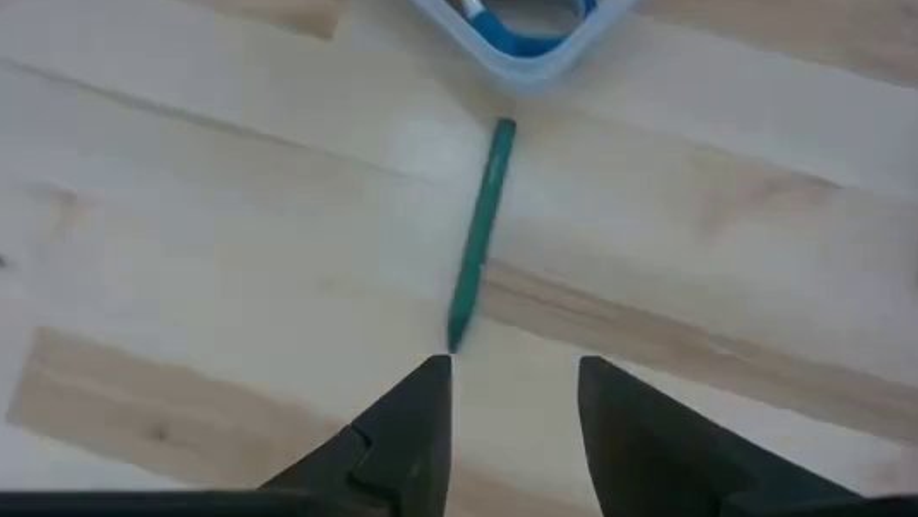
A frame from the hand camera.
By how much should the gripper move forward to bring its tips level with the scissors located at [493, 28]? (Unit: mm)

120 millimetres.

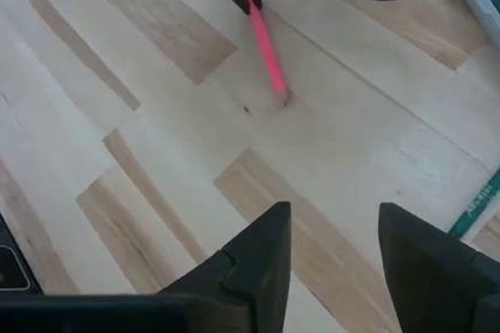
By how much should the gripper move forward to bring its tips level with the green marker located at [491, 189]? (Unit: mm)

119 millimetres.

